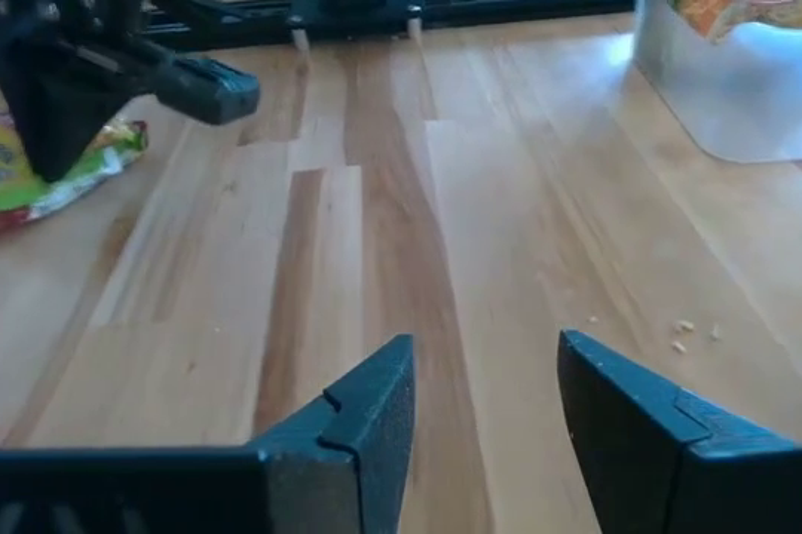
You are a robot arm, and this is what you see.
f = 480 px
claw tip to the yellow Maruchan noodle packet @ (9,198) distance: 305 mm
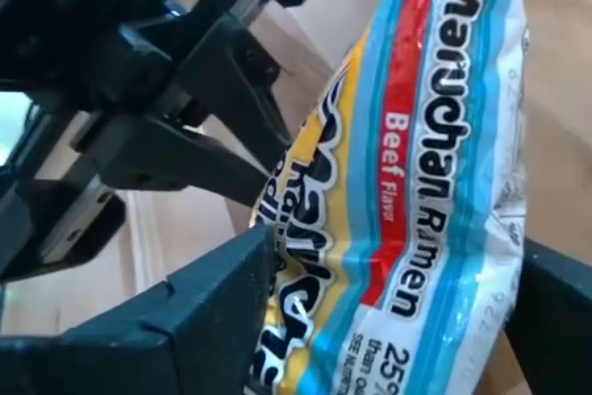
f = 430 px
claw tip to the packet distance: 20 mm
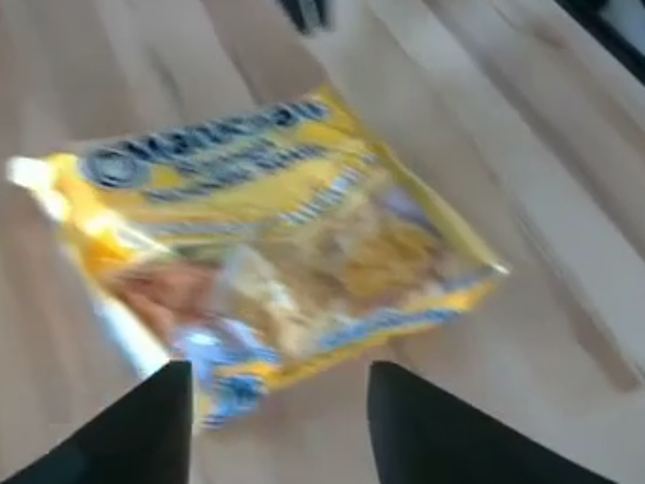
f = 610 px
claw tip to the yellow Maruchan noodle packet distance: 82 mm
